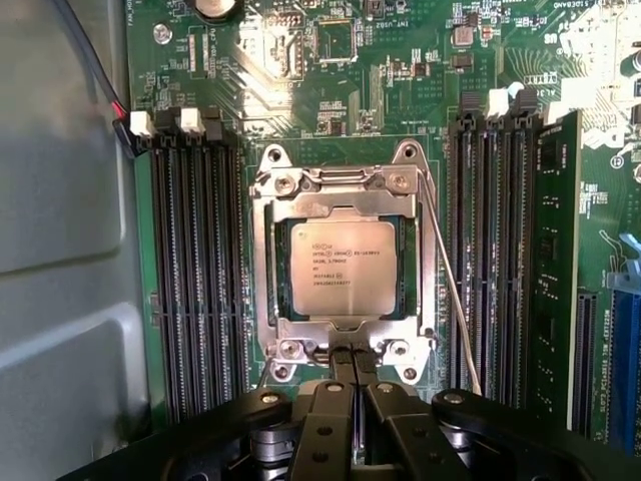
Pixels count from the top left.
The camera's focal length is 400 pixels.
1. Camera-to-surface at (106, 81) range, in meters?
The surface at (106, 81) sits about 0.153 m away.
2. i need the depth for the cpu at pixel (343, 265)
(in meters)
It's 0.162 m away.
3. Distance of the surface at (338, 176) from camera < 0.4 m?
Yes
